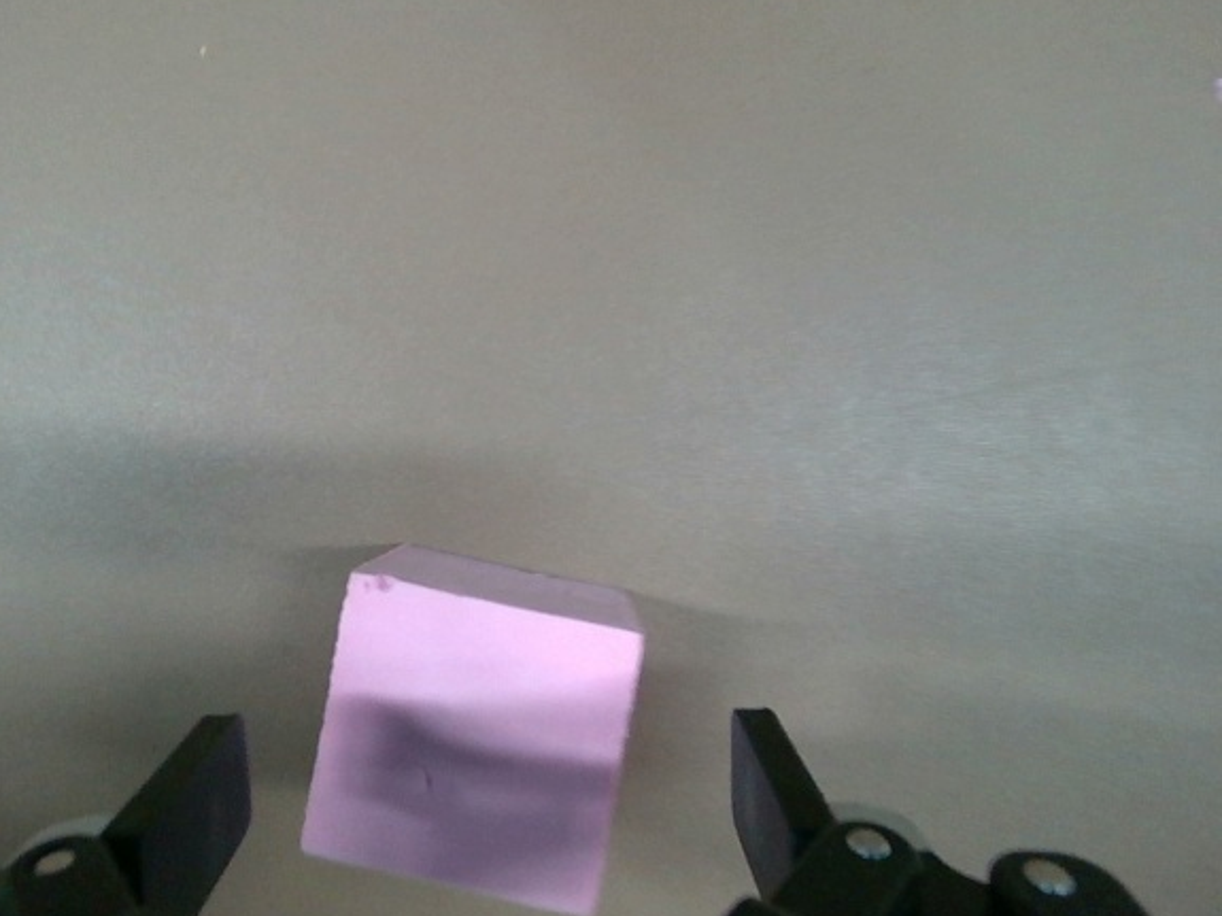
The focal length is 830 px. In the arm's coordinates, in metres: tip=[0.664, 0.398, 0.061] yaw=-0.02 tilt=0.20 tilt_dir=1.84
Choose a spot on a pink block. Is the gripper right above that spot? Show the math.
Pink block: at (483, 685)
Going straight down, the gripper lands at: (497, 710)
Gap right in the image ≈ -0.002 m
Gap up in the image ≈ 0.005 m
Image right, in the arm's axes = (cos(yaw), sin(yaw)) = (cos(-0.02), sin(-0.02)) = (1.000, -0.020)
Image up, in the arm's axes = (-sin(yaw), cos(yaw)) = (0.020, 1.000)
Move = gap right × image right + gap up × image up = -0.002 × (1.000, -0.020) + 0.005 × (0.020, 1.000) = (-0.002, 0.005) m
Target = tip + move = (0.664, 0.398) + (-0.002, 0.005) = (0.662, 0.403) m
Distance to move = √((-0.002)² + 0.005²) = 0.005 m
Lined up (within 0.02 m)? 0.005 < 0.02, so yes
